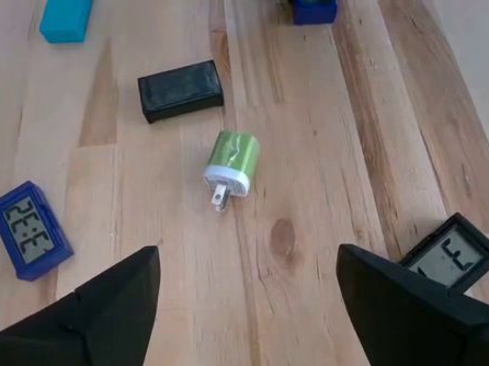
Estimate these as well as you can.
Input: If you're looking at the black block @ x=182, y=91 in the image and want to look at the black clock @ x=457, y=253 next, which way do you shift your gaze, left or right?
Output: right
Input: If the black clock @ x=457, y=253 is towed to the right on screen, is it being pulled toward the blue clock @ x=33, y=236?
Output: no
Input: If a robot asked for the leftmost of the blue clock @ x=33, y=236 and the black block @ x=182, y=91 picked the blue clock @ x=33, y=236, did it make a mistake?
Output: no
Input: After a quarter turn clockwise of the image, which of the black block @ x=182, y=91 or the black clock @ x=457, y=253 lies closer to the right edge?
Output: the black block
